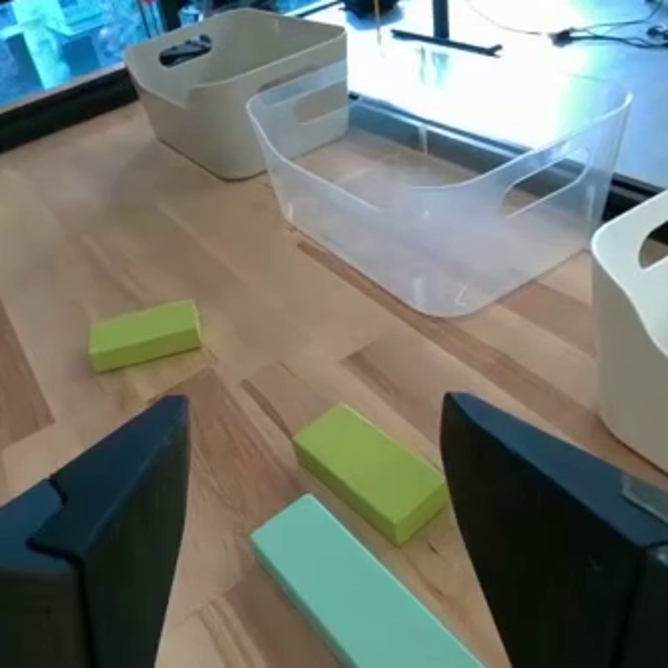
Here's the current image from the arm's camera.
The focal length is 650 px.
Q: If a tool must reach the teal block at pixel [380, 628] from the side facing the small yellow-green block at pixel [135, 338], is that left or right, from the camera's view?
A: left
Q: Answer true or false: in the wrist camera view, the gripper is to the left of the small yellow-green block at pixel [135, 338].
A: false
Q: Were the photo printed and hung upside down on a wall, which of the small yellow-green block at pixel [135, 338] or the teal block at pixel [380, 628] would be seen nearer the floor?
A: the small yellow-green block
Q: Leaving out the nearer of the small yellow-green block at pixel [135, 338] and the teal block at pixel [380, 628] to the camera, is the small yellow-green block at pixel [135, 338] the one left?
A: yes
